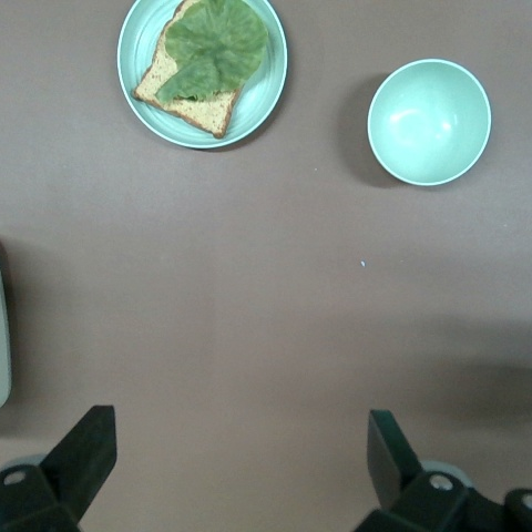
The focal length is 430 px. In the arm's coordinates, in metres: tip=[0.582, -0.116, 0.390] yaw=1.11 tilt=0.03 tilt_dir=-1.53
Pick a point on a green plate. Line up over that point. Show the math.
Green plate: at (255, 99)
Going straight down, the gripper lands at: (270, 287)
Offset right in the image ≈ -0.015 m
Offset up in the image ≈ 0.232 m
Image right, in the arm's axes = (cos(yaw), sin(yaw)) = (cos(1.11), sin(1.11)) = (0.445, 0.896)
Image up, in the arm's axes = (-sin(yaw), cos(yaw)) = (-0.896, 0.445)
Move = offset right · image right + offset up · image up = -0.015 · (0.445, 0.896) + 0.232 · (-0.896, 0.445) = (-0.215, 0.090) m
Target = tip + move = (0.582, -0.116) + (-0.215, 0.090) = (0.367, -0.026) m
Distance to move = √((-0.215)² + 0.090²) = 0.233 m
Already lined up (within 0.02 m)? 0.233 ≥ 0.02, so no
